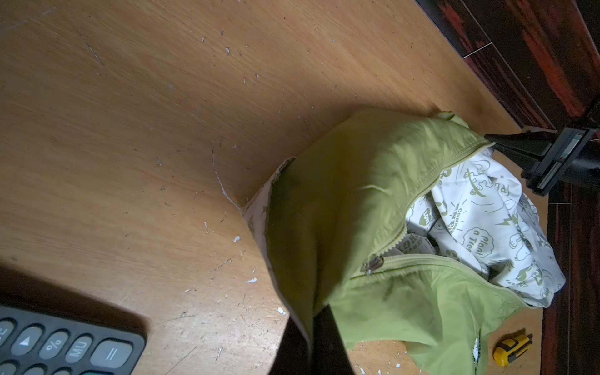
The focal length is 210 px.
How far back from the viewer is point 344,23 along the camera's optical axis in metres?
0.31

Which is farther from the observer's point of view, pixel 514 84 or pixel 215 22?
pixel 514 84

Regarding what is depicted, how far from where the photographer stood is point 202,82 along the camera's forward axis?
21.7 centimetres

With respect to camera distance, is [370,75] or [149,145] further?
[370,75]

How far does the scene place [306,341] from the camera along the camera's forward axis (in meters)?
0.07

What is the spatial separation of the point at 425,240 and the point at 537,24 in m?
0.45

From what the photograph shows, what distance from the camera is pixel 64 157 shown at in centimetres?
16.6

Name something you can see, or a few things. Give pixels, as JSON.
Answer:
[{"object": "zipper slider", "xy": [373, 263]}]

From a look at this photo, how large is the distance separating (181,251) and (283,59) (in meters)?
0.23

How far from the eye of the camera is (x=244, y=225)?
8.88 inches

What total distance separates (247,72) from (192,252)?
0.19 m

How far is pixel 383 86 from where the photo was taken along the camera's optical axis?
0.34 metres

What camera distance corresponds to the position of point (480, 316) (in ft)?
1.12

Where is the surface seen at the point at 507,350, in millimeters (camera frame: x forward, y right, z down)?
(428, 404, 304)

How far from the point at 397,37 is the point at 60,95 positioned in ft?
1.44

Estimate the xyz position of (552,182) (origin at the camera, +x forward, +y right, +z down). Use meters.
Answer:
(0.306, 0.353, -0.013)

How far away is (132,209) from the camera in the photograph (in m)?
0.18

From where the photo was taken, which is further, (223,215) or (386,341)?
(386,341)
